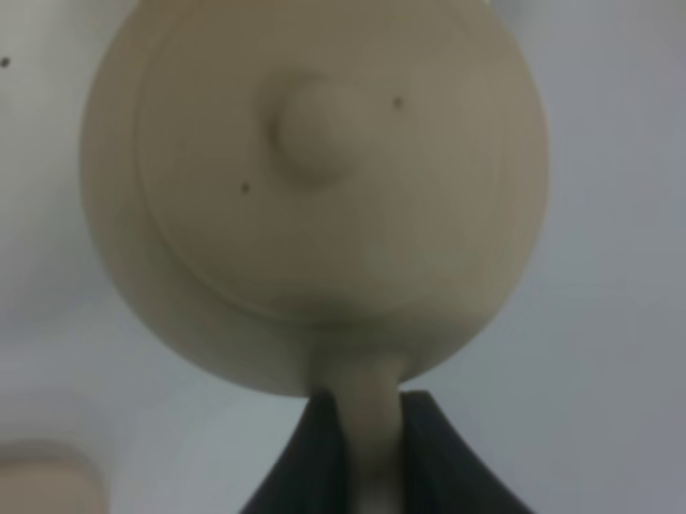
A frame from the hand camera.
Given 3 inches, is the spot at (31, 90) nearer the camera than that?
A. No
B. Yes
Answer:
A
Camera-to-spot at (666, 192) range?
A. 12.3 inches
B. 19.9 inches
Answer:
A
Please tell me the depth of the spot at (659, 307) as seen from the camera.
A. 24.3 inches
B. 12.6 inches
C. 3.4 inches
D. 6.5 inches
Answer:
B
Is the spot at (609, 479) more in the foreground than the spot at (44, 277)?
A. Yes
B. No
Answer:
B
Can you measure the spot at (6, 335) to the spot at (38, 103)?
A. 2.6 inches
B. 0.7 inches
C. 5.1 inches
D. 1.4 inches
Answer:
A
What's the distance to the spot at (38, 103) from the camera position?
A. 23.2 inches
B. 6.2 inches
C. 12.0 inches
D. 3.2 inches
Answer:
B
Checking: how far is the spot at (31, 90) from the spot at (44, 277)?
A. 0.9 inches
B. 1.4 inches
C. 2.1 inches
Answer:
C
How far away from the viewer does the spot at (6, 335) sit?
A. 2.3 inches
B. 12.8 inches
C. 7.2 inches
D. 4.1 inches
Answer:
C
